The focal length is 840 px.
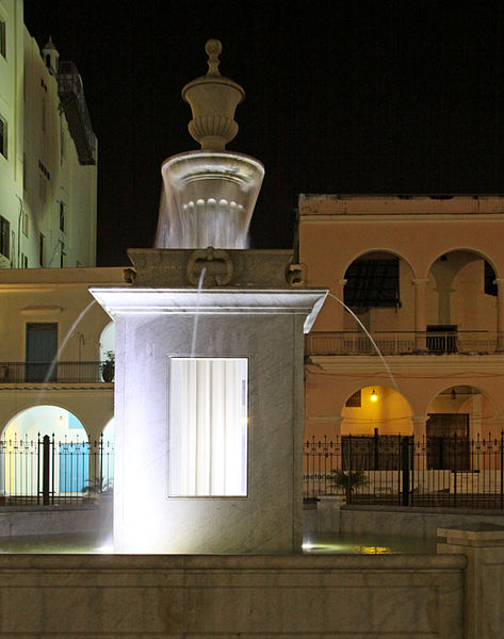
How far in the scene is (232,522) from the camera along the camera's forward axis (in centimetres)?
795

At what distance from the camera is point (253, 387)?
8094 mm

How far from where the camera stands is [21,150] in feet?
110

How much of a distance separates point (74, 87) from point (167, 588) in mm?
36413

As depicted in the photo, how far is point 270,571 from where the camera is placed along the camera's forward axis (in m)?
6.47

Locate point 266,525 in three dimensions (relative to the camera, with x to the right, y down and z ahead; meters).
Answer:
(0.14, 1.95, 7.95)

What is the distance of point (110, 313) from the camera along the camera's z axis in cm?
823

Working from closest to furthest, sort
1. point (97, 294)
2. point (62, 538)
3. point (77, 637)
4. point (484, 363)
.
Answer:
point (77, 637) → point (97, 294) → point (62, 538) → point (484, 363)

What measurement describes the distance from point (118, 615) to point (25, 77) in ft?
104

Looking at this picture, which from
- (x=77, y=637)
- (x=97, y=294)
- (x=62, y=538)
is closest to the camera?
(x=77, y=637)

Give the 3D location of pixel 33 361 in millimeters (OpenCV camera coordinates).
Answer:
(-7515, 1448, 28938)

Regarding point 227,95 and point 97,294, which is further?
point 227,95

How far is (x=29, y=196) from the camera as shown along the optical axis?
114 feet

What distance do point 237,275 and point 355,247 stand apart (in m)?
21.0

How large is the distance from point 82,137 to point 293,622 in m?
38.7

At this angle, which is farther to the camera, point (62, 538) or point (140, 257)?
point (62, 538)

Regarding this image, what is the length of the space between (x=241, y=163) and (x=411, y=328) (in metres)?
22.6

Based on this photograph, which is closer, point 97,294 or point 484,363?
point 97,294

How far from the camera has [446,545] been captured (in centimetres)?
691

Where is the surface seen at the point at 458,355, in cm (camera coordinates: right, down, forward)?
(678, 117, 2759)

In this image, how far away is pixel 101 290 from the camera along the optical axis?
7.81 meters

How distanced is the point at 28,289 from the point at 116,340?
21945 mm

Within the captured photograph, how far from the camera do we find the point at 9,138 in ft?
106
